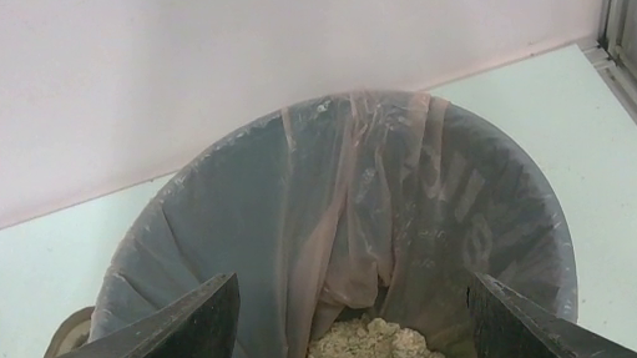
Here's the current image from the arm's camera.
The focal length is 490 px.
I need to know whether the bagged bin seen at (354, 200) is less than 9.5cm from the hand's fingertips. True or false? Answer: false
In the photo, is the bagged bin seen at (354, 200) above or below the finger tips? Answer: above
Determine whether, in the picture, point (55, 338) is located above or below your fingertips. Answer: below
